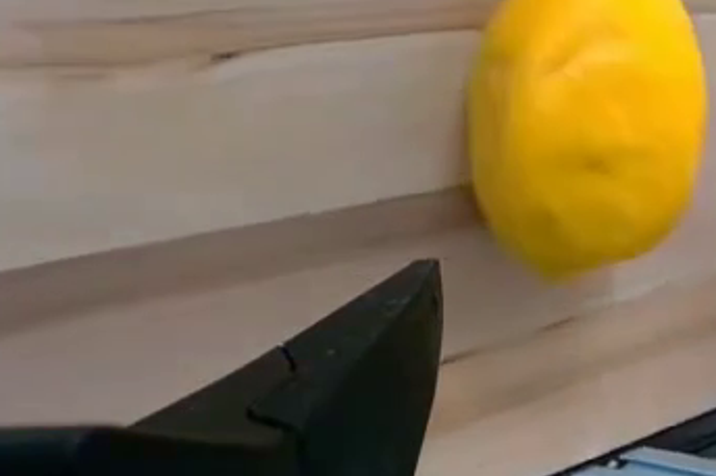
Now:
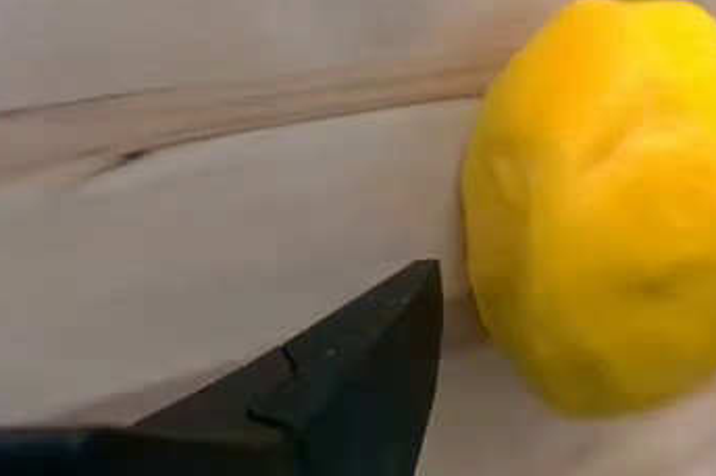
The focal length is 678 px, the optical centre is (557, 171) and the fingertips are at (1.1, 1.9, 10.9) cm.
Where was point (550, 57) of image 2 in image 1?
out of view
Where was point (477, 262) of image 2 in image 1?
[475, 151]
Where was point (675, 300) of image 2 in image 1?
[615, 176]
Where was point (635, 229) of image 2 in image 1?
[583, 120]
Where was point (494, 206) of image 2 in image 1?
[486, 108]
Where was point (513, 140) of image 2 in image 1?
[497, 57]
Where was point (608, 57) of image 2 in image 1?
out of view
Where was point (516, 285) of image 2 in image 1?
[496, 161]
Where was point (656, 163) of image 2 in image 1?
[601, 72]
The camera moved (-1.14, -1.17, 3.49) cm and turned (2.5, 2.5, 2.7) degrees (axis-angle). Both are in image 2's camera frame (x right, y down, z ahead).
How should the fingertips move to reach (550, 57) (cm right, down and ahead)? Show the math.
In image 1: out of view, so can't triangulate
Estimated depth ≈ 9.6 cm
Right of the camera = (x - centre x) * depth / focal length = (550 - 557) * 9.6 / 678 = -0.1 cm
Down from the camera = (y - centre y) * depth / focal length = (57 - 171) * 9.6 / 678 = -1.6 cm
Offset = (right, down, depth) - fingertips = (-0.1, -1.6, 9.6) - (1.1, 1.9, 10.9) = (-1.2, -3.5, -1.3) cm
Between the fingers? no
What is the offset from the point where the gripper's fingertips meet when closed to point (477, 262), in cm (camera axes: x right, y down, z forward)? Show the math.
In image 1: (475, 151)
Lens distortion: small
Without the rotation = (475, 151) rotated by (-2.5, -2.5, -2.7) degrees = (445, 185)
Shift in y = 185 - 262 = -77 px
Pixels from centre = 185 - 171 = 14 px
Depth = (focal length * move down - pixels from centre * move ahead) / shift = (678 * (-1.17) - 14 * 3.49) / (-77) = (-793.26 - 48.86) / (-77) = -842.12 / (-77) = 10.9 cm
Right of the camera = (x - centre x) * depth / focal length = (477 - 557) * 10.9 / 678 = -1.3 cm
Down from the camera = (y - centre y) * depth / focal length = (262 - 171) * 10.9 / 678 = 1.5 cm
Offset = (right, down, depth) - fingertips = (-1.3, 1.5, 10.9) - (1.1, 1.9, 10.9) = (-2.4, -0.4, 0.0) cm
Between the fingers? maybe
